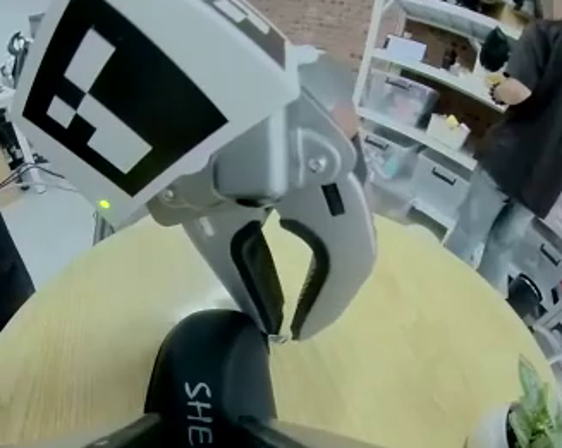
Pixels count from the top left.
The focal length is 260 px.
Input: At what distance from the camera does the surface at (361, 76) appear (cm)?
Output: 192.3
Input: At what distance from the camera does the surface at (42, 265) appear (cm)?
Output: 103.3
Input: At what distance from the camera does the surface at (54, 316) appear (cm)?
Output: 15.1
Input: At what distance from the camera does the surface at (11, 136) appear (cm)?
Output: 139.1
Input: At what distance from the camera does the surface at (286, 191) appear (cm)?
Output: 12.5
Input: At what distance from the camera does the surface at (136, 340) appear (cm)?
Output: 15.8
Input: What is the direct line distance between the surface at (11, 136) and the surface at (54, 316) (cm)?
Output: 241.4
Input: How far into the scene is the surface at (437, 308), counting from the camera (cm)?
Output: 26.6
